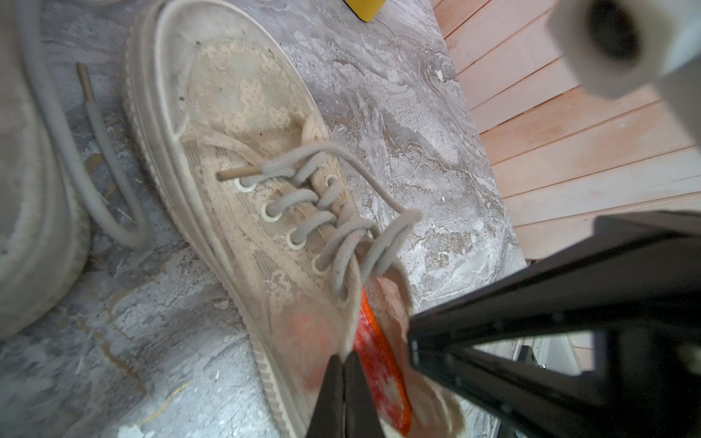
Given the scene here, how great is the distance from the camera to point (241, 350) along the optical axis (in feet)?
0.45

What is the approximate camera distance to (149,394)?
0.363 ft

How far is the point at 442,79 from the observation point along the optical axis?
0.37 metres

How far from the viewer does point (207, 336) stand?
128 millimetres

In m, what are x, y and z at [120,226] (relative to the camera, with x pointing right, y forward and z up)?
(-0.104, 0.115, -0.001)

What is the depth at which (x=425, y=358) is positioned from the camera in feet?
0.30

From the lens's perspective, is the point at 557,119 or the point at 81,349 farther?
the point at 557,119

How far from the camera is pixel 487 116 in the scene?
0.47 m

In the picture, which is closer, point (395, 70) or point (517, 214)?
point (395, 70)

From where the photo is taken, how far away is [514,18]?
0.39 m

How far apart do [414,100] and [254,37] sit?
22.2 centimetres

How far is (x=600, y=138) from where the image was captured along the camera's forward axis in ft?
1.29

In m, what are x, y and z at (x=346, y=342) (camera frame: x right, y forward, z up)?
(0.001, 0.089, -0.040)

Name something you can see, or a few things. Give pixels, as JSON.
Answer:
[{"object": "orange insole", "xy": [379, 364]}]

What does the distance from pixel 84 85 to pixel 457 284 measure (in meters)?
0.33

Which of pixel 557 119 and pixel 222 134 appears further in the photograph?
pixel 557 119

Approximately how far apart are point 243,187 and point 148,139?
0.04 metres

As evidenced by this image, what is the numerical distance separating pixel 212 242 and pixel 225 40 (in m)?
0.10
